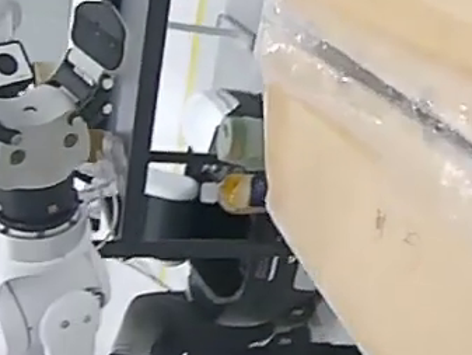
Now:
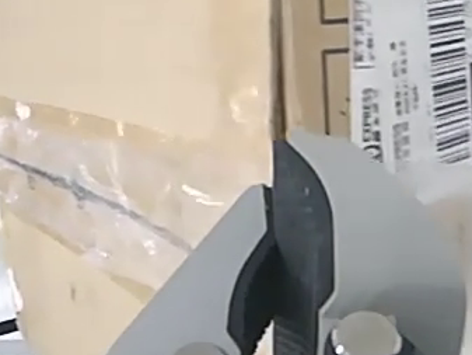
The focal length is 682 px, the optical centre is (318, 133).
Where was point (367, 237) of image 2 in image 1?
moved
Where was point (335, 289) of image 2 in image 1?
moved
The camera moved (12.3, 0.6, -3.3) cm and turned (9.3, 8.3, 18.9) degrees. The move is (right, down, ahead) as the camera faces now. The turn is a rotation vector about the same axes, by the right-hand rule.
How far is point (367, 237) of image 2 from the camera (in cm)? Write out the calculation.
Match in image 1: it moved, so can't triangulate
Estimated depth: about 9.4 cm
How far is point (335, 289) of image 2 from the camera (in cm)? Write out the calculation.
Match in image 1: it moved, so can't triangulate
Estimated depth: about 9.0 cm
